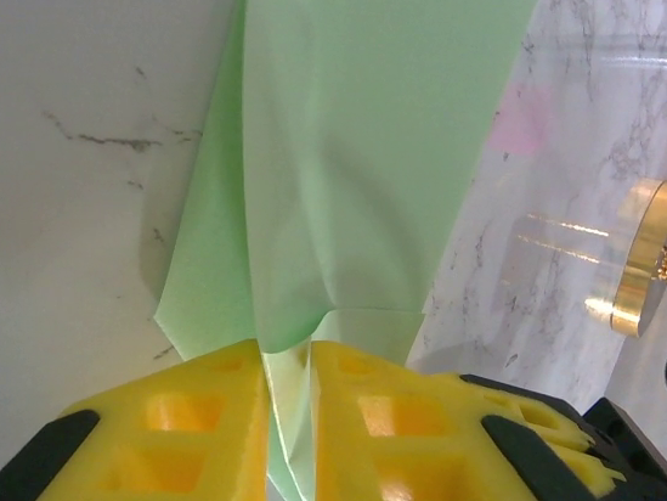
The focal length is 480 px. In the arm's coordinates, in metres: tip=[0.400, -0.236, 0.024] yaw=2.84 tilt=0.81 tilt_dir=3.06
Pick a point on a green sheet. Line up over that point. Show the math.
Green sheet: at (376, 37)
Spot straight below the gripper: (253, 341)
Gap right in the image ≈ 0.038 m
Gap up in the image ≈ 0.062 m
Image right, in the arm's axes = (cos(yaw), sin(yaw)) = (cos(2.84), sin(2.84)) = (-0.955, 0.297)
Image up, in the arm's axes = (-sin(yaw), cos(yaw)) = (-0.297, -0.955)
Move = gap right × image right + gap up × image up = 0.038 × (-0.955, 0.297) + 0.062 × (-0.297, -0.955) = (-0.055, -0.048) m
New position = tip + move = (0.400, -0.236) + (-0.055, -0.048) = (0.345, -0.284) m
Length of the move = √((-0.055)² + (-0.048)²) = 0.073 m
Lined up to begin with (within 0.02 m)? 0.073 ≥ 0.02, so no
